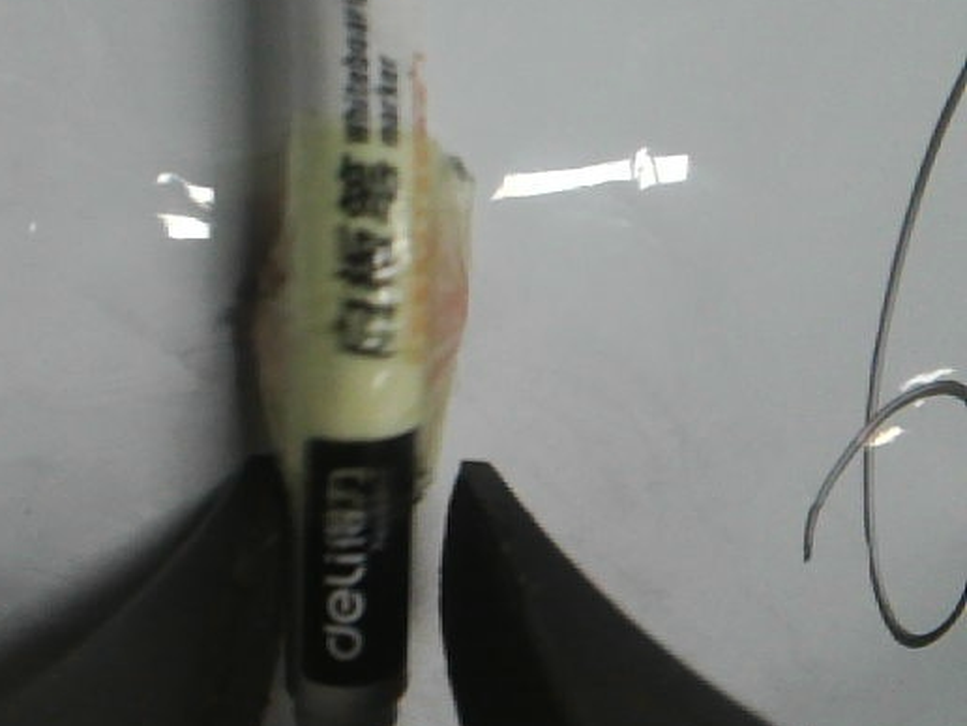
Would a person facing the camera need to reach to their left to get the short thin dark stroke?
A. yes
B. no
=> A
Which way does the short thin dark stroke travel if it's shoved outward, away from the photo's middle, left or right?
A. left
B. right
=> B
